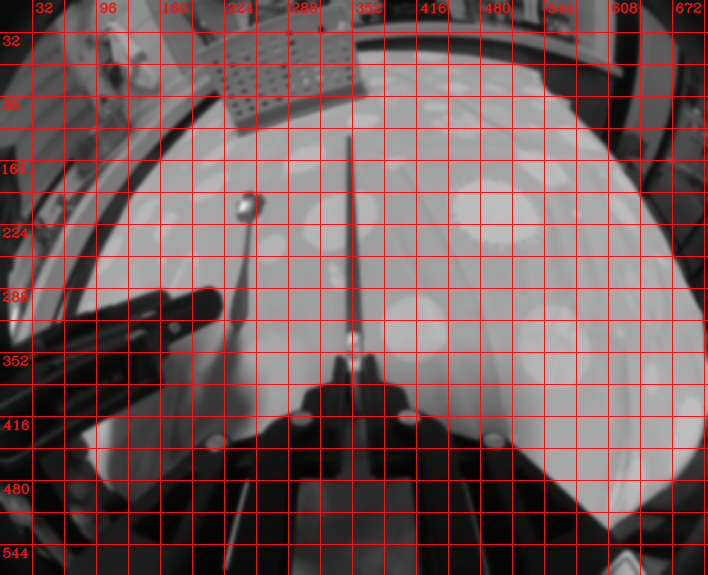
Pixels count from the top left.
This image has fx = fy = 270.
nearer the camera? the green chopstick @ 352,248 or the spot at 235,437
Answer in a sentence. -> Between the green chopstick @ 352,248 and the spot at 235,437, the one closer to the camera is the spot at 235,437.
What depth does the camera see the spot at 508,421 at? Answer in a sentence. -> The spot at 508,421 appears at a camera distance of 4.1 in.
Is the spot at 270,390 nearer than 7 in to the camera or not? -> yep
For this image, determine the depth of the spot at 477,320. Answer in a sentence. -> The camera is separated from the spot at 477,320 by 5.1 in.
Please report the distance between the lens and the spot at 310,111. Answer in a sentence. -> The spot at 310,111 lies at roughly 11.5 in from the camera.
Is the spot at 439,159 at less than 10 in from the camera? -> yep
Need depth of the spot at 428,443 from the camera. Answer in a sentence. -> By my estimate, the spot at 428,443 is 2.6 in from the camera.
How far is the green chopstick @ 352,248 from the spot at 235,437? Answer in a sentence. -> The Euclidean distance from the green chopstick @ 352,248 to the spot at 235,437 measures 5.1 in.
